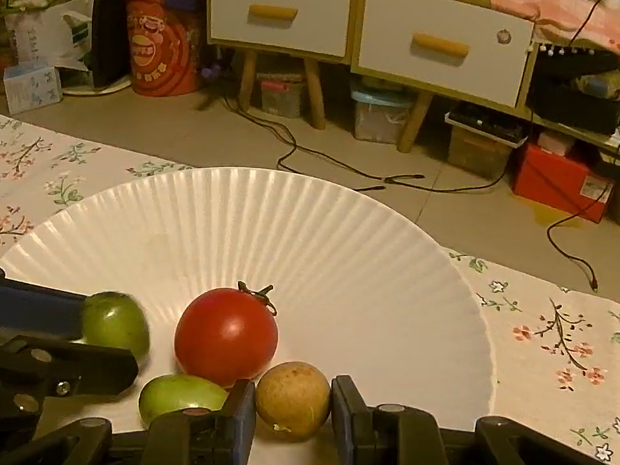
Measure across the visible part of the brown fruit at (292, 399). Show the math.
True span ≈ 2.5 cm
Endpoints: (292, 361), (292, 441)
Apparent span = 441 − 361 = 80 px
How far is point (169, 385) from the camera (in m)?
0.159
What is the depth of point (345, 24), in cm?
93.0
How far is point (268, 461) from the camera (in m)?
0.158
